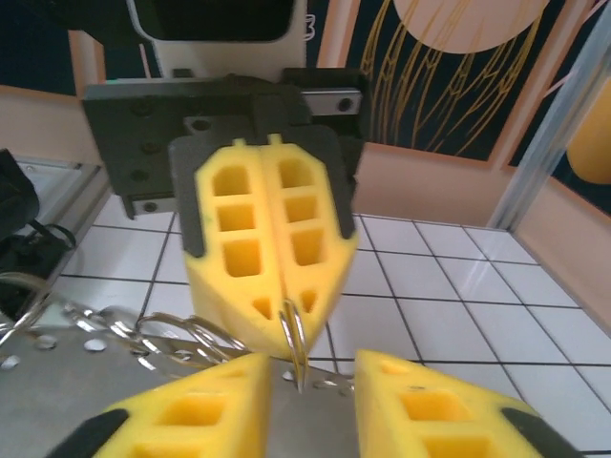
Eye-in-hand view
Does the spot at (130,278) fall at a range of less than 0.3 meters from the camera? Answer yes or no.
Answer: No
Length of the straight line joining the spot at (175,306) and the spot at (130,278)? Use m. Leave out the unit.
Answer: 0.069
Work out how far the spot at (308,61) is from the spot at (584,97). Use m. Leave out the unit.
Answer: 0.460
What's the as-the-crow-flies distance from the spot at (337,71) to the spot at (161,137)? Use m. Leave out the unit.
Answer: 0.071
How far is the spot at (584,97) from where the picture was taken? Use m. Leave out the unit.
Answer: 0.617
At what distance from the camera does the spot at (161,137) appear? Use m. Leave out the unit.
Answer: 0.127
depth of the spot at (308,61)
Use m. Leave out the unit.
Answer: 0.568
